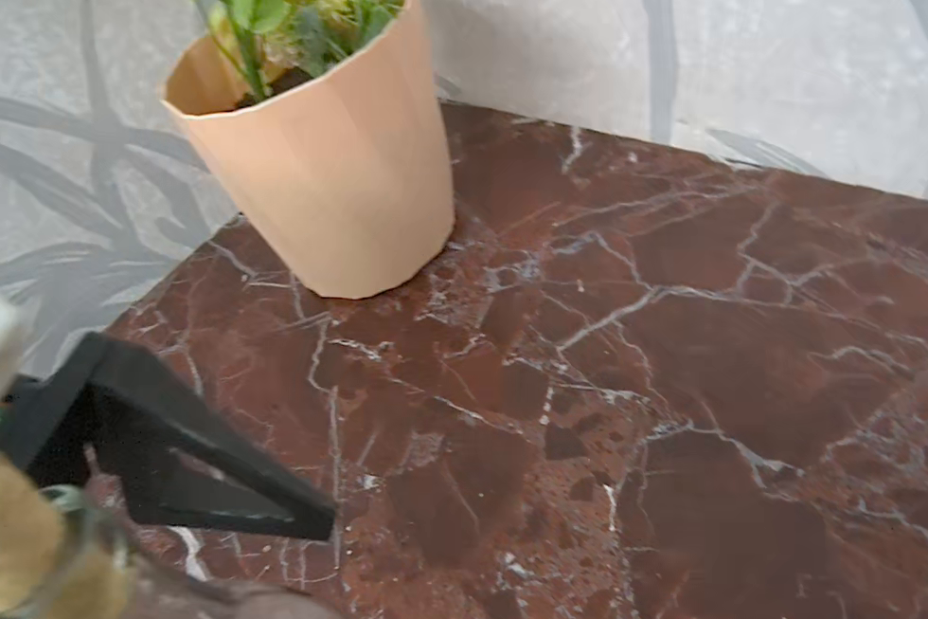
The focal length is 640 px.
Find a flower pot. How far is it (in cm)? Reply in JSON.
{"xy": [328, 160], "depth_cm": 43.0}
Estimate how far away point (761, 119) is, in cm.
48.9
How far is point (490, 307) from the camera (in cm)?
49.2
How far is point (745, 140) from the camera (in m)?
0.508
